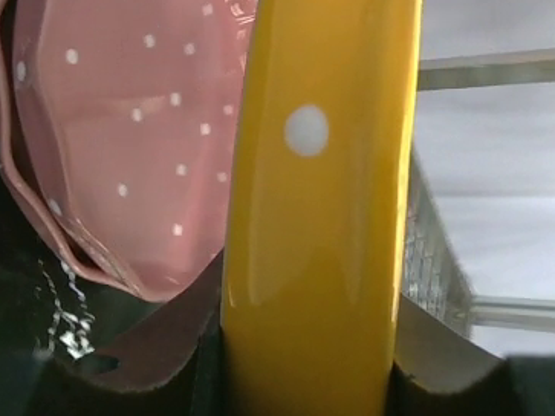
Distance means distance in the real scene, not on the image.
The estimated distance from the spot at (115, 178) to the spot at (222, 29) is 12.3 cm.
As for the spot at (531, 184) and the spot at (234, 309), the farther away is the spot at (531, 184).
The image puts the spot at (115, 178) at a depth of 24.8 cm.
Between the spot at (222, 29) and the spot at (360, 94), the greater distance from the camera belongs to the spot at (222, 29).
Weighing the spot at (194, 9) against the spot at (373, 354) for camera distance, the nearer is the spot at (373, 354).
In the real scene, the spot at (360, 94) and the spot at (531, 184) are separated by 69.4 cm, point to point.
